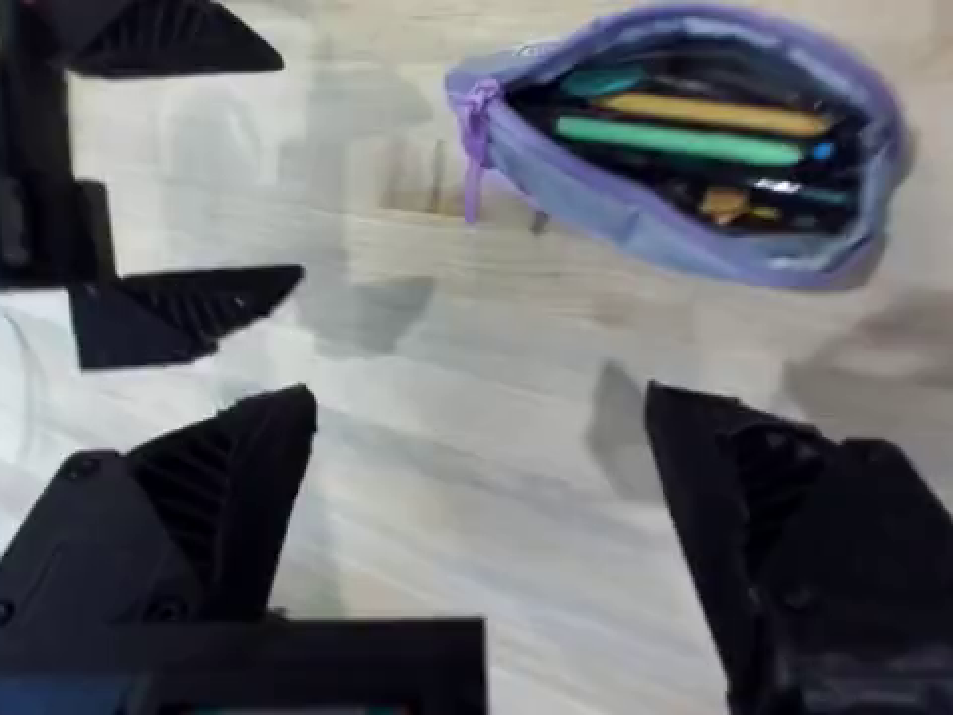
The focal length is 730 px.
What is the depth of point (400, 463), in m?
0.458
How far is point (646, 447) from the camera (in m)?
0.384
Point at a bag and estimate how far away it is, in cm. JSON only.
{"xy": [590, 197], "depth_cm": 30.8}
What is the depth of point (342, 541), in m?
0.479
